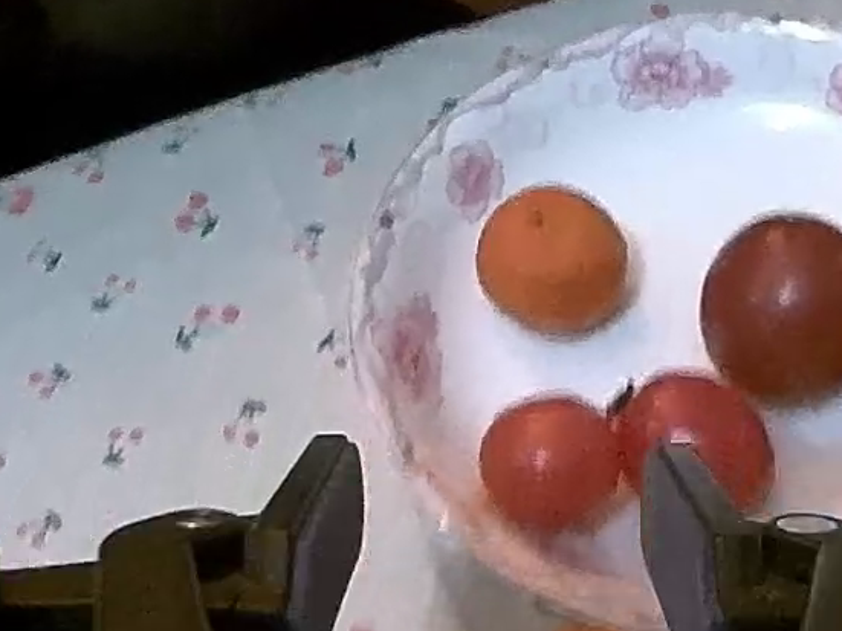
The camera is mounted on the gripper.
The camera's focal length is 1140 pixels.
Prompt: Jaw opening for the small orange seen at <549, 248> in millimetres?
Response: 36

Prompt: What's the 3D distance the red fruit seen at <676, 407> to the flowered plate seen at <693, 124> in millimetres?
Response: 107

Prompt: Of the two, the flowered plate seen at <693, 124> and the red fruit seen at <676, 407>, which one is farther back?
Response: flowered plate

